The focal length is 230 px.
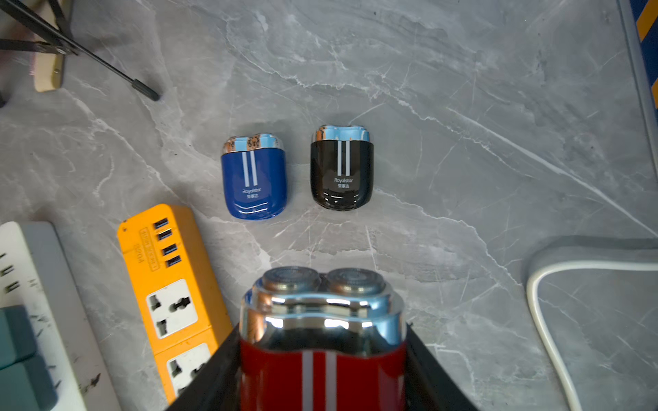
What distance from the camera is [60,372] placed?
0.592ft

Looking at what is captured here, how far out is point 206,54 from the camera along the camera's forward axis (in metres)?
0.244

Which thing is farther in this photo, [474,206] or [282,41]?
[282,41]

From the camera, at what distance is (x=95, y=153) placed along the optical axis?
9.12 inches

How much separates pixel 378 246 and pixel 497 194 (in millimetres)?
123

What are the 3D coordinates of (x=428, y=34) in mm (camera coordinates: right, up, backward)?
(113, 164, -243)

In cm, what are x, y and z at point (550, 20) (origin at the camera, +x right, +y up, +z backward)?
(24.3, 17.8, -24.3)

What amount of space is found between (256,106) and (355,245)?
163 mm

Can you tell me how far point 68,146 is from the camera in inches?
9.18

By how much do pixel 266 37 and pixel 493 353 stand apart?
0.359m

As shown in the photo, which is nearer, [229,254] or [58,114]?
[229,254]

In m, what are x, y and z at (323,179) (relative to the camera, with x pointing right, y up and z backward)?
(0.002, 0.017, -0.194)

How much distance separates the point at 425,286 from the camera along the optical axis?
211mm

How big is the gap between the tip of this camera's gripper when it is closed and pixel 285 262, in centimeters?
12.5

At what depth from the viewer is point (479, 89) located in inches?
9.23

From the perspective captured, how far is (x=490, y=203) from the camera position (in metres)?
0.220

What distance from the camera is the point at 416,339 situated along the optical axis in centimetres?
8.0

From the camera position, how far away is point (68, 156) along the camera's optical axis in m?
0.232

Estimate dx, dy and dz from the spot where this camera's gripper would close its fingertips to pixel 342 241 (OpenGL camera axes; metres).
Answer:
(0.019, 0.015, -0.122)

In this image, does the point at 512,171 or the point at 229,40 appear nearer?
the point at 512,171

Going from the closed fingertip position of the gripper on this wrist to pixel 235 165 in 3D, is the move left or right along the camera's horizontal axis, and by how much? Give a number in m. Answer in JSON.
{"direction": "left", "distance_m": 0.073}

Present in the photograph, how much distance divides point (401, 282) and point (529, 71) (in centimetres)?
24.1

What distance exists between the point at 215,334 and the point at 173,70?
0.804ft

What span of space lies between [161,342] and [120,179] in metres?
0.152

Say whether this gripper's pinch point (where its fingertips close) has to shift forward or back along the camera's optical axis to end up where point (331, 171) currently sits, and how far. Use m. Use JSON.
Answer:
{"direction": "forward", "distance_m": 0.098}
